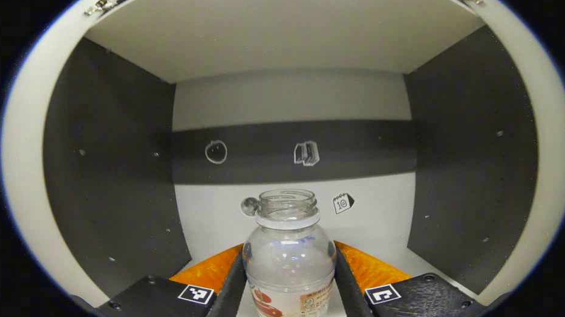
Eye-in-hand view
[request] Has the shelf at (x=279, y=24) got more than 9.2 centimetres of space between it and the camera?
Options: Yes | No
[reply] Yes
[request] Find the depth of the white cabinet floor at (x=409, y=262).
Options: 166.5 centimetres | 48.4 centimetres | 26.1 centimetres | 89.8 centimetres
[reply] 26.1 centimetres
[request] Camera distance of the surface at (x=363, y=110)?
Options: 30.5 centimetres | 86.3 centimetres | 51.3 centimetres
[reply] 30.5 centimetres
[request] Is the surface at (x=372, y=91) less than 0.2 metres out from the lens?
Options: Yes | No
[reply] No
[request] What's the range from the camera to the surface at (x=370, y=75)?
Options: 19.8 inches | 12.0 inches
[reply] 12.0 inches
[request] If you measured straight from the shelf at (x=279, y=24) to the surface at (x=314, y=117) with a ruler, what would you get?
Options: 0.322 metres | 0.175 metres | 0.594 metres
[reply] 0.175 metres
